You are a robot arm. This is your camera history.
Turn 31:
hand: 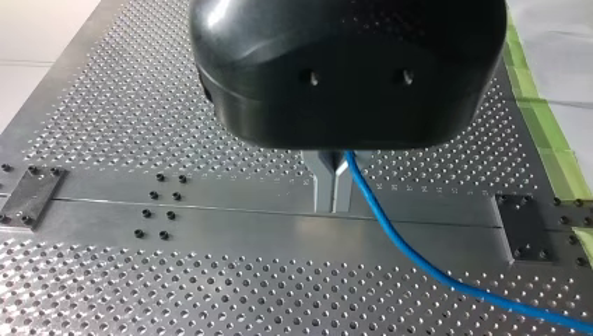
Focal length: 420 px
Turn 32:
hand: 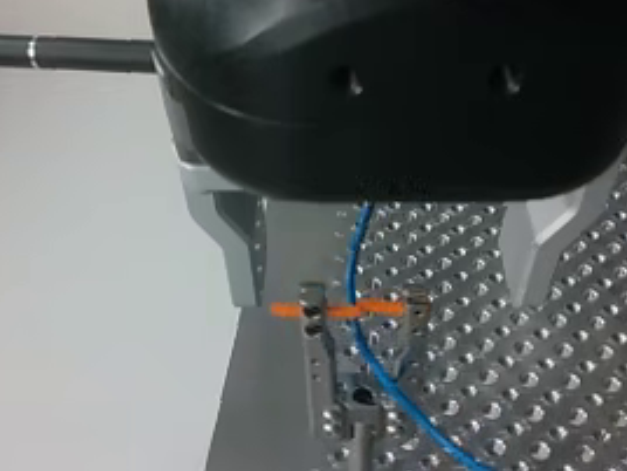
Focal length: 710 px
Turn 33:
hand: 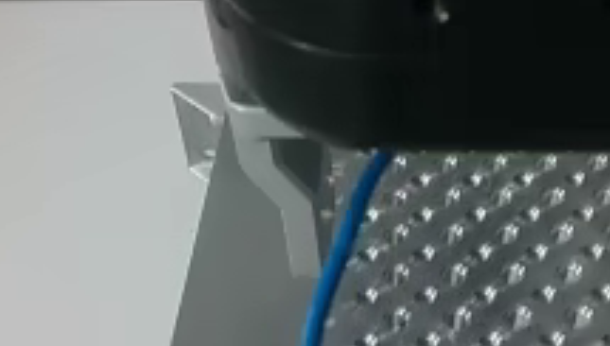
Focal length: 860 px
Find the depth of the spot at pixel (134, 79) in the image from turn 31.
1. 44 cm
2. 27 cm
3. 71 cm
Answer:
3
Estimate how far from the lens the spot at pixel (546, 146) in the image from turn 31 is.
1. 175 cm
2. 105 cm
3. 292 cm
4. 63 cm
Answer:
4
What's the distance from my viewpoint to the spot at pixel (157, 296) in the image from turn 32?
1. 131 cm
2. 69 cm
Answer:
1
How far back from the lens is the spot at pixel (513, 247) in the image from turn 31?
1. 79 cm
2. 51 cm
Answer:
2
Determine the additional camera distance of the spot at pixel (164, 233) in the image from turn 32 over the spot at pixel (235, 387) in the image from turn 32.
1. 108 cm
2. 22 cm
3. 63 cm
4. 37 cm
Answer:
1
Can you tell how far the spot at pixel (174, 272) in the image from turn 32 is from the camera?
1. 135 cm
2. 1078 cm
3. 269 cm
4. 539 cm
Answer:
1
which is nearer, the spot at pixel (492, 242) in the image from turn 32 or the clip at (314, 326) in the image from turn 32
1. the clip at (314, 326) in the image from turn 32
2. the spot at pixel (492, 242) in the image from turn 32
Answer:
1
